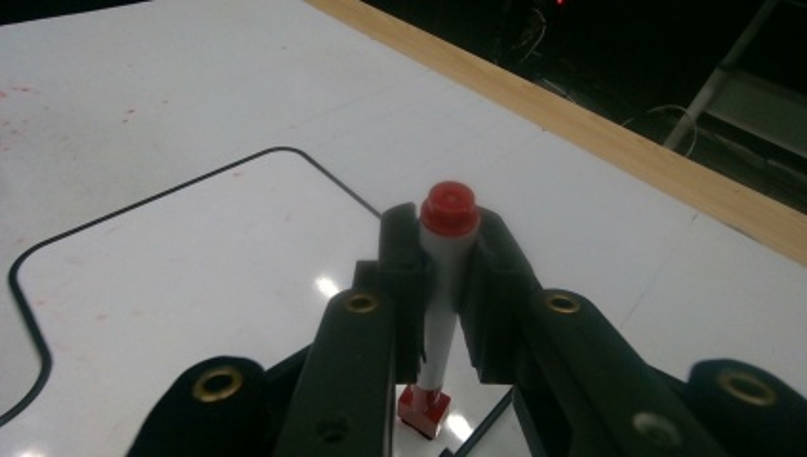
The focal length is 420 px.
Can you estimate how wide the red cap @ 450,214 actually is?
1.1 cm

